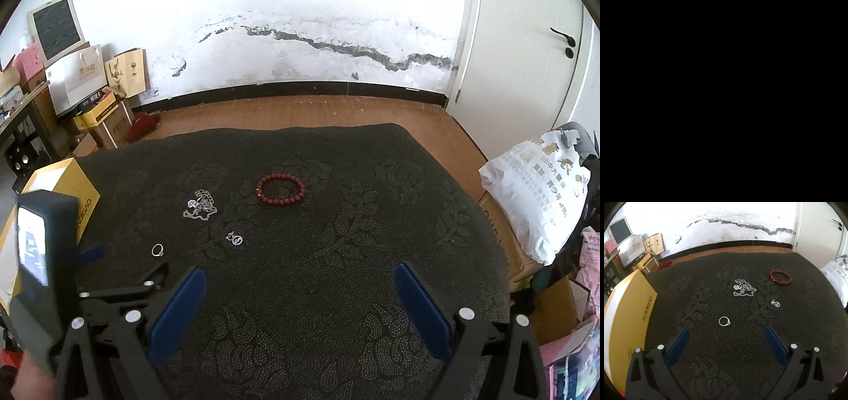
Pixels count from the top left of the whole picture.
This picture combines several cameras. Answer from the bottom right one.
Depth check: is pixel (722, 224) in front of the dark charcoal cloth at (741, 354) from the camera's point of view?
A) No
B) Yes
A
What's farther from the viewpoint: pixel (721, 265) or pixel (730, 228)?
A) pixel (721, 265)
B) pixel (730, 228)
B
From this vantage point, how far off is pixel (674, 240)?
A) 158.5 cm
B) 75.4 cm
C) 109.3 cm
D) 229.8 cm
C
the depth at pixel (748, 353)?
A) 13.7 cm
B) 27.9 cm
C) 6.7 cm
A
